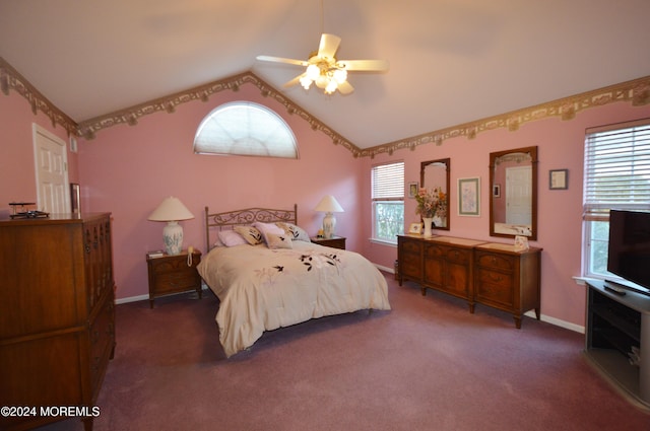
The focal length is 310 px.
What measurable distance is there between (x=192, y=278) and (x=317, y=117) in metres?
3.51

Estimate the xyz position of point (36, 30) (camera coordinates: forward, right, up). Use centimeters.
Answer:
(216, -204, 131)

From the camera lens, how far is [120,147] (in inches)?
166

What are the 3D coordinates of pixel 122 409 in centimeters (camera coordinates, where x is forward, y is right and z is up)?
(211, -140, -134)

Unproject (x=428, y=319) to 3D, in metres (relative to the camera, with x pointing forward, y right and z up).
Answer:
(3.51, 1.18, -1.20)

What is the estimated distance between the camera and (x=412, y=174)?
16.9ft

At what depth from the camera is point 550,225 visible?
3.37m

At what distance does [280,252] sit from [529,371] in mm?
2715

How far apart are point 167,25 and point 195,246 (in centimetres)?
301

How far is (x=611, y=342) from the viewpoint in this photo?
253 centimetres

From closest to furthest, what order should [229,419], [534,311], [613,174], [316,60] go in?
[229,419], [316,60], [613,174], [534,311]

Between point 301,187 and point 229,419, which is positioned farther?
point 301,187

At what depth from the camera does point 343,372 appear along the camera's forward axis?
2.51m

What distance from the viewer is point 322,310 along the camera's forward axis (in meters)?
3.21

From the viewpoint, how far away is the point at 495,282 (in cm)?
349

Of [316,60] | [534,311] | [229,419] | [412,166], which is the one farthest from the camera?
[412,166]

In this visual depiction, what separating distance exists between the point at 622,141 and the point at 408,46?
2250mm

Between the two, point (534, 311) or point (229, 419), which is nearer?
point (229, 419)

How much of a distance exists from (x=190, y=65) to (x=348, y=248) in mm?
4096

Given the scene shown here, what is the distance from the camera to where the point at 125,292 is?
4301mm

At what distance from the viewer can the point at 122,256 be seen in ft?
14.0

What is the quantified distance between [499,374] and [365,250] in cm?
389

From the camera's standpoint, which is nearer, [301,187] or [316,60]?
[316,60]
